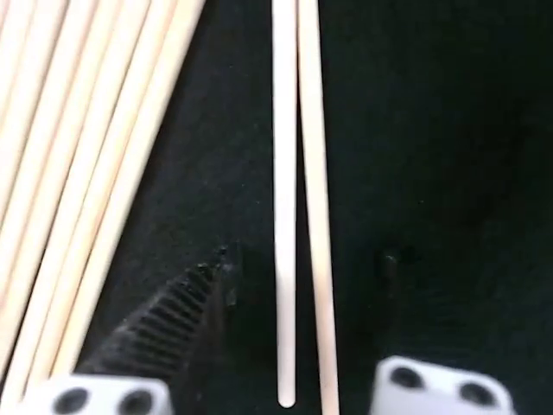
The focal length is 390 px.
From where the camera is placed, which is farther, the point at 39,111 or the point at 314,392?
the point at 314,392

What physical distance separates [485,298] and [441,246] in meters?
0.024

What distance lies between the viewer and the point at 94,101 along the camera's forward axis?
3.90 inches

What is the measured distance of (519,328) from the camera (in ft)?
0.424

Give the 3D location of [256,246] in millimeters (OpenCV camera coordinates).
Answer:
(-4, 13, 114)

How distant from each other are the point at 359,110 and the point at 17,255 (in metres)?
0.101

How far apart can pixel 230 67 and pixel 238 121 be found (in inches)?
0.54

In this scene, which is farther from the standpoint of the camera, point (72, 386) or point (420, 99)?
point (420, 99)

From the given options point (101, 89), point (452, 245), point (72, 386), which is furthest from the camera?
point (452, 245)

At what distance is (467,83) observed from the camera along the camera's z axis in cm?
10.5

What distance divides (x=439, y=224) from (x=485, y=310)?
0.035m

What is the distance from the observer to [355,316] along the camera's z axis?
12.3cm

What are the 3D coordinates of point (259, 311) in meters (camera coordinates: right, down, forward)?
(-0.004, 0.033, 0.117)

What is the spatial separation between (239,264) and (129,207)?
0.034 meters

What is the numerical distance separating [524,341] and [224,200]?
0.362 ft

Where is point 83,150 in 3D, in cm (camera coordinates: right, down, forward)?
(-4.9, -1.3, 10.2)

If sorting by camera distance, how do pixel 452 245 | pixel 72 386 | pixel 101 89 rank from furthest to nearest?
pixel 452 245 > pixel 101 89 > pixel 72 386

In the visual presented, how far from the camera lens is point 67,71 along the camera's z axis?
0.096m

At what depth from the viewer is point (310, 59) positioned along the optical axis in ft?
0.326

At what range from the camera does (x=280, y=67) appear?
3.93 inches

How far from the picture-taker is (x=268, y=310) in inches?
4.63

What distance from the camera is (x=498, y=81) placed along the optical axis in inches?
4.16
